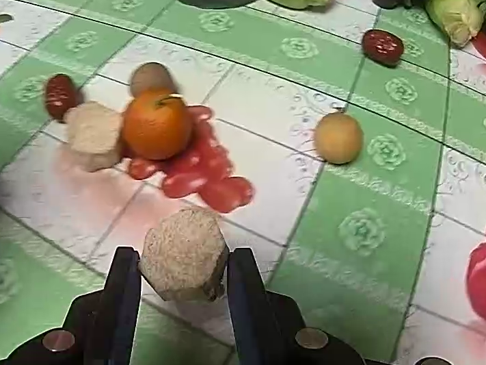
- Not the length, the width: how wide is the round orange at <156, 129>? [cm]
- Approximately 3.0 cm.
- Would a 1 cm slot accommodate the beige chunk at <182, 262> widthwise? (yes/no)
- No.
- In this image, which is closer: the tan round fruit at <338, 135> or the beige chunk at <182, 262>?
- The beige chunk.
